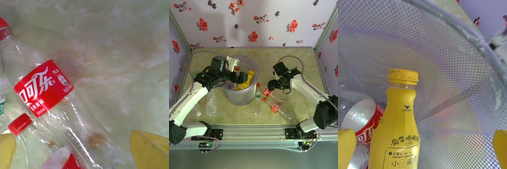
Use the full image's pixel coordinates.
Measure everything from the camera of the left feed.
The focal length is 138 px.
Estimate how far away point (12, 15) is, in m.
0.20
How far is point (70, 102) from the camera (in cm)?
21.0
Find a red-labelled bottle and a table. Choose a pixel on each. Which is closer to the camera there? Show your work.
Red-labelled bottle: pixel (42, 88), depth ≈ 14.9 cm
Table: pixel (132, 52), depth ≈ 19.1 cm
Depths: 14.9 < 19.1
Answer: red-labelled bottle
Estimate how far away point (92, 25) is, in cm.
19.1
